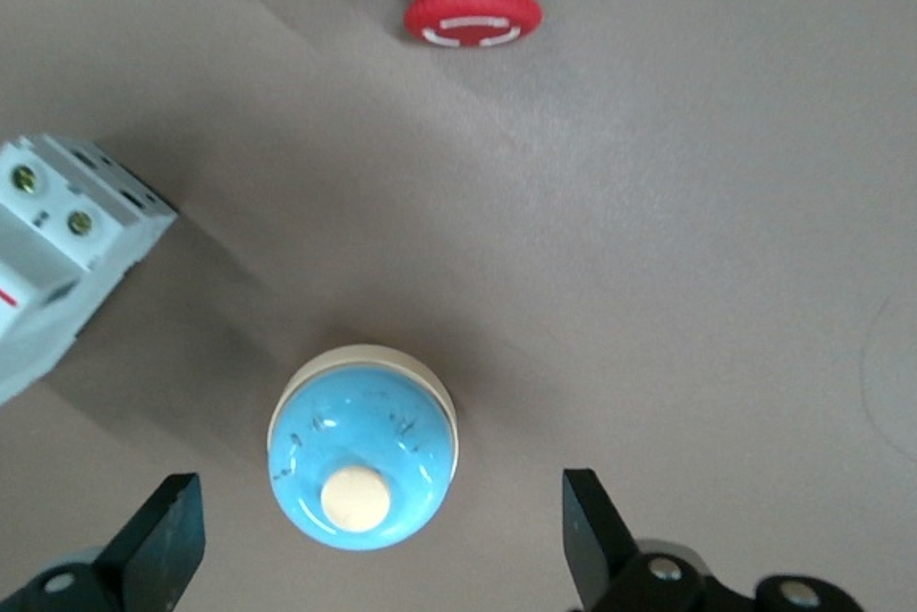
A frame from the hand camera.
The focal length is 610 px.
The gap between the jaw tips and the white breaker is about 108 millimeters.
